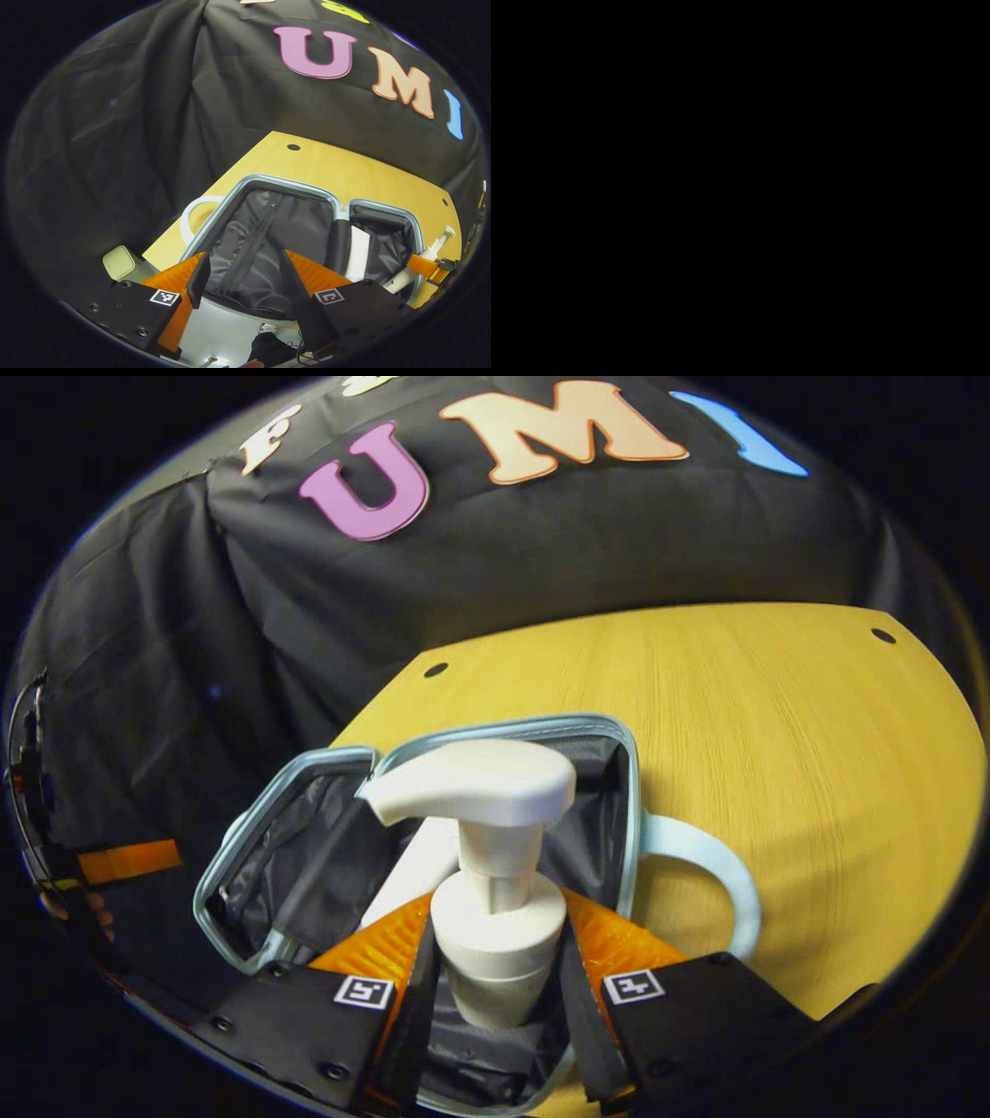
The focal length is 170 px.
Please determine how far apart the small suitcase at (x=245, y=189) and the white tube at (x=359, y=246) are. Give it in millimeters. 289 millimeters
Can you tell me which is farther away, point (x=237, y=155) or point (x=365, y=220)? point (x=237, y=155)
Give me the range from the camera to the white tube at (x=359, y=246). Give it in millimeters. 249 millimeters
How far does the camera sit from the small suitcase at (x=245, y=189) (millimeters)? 365 millimeters
Point (x=163, y=193) is how far from the camera (millimeters)? 763 millimeters
Tell me the distance from the viewpoint to point (x=265, y=157). Give it in millimeters. 573 millimeters
distance from camera to point (x=117, y=166) (millimeters)? 497 millimeters
